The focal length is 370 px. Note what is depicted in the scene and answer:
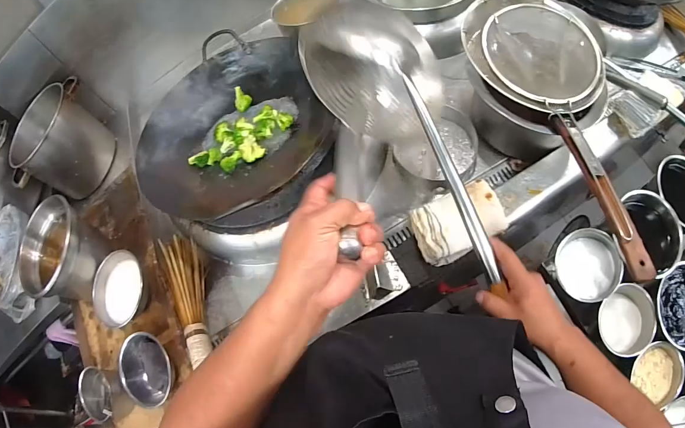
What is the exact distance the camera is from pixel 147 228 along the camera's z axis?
2.545 feet

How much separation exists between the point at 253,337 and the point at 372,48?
1.215ft

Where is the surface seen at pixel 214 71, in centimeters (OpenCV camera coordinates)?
(-29.5, -32.2, 75.5)

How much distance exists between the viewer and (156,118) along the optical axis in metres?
0.680

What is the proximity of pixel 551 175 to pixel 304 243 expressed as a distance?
55.6cm

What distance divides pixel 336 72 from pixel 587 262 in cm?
50.6

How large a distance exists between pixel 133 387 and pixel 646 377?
3.173 feet

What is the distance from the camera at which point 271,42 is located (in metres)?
0.750

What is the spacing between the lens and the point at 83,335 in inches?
28.04

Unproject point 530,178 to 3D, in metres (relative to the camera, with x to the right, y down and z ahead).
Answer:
(0.356, -0.071, 0.633)

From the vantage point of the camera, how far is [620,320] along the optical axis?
1.546 ft

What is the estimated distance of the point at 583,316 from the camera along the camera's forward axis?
0.502 m

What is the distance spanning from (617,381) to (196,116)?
0.852m

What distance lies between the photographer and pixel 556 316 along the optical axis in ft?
1.158

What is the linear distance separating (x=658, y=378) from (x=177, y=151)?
3.272 ft

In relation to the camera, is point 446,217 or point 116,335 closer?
point 446,217

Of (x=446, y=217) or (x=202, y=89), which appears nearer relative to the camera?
(x=446, y=217)

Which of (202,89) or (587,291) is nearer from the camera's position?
(587,291)

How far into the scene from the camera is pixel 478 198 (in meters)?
0.584

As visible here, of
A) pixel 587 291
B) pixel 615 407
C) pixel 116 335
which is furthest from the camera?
pixel 116 335

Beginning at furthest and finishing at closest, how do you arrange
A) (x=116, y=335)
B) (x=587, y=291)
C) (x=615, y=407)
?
(x=116, y=335) → (x=587, y=291) → (x=615, y=407)

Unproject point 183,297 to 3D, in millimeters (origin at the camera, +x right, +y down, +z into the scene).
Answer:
(-311, 157, 655)

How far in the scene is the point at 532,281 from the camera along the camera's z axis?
369 millimetres
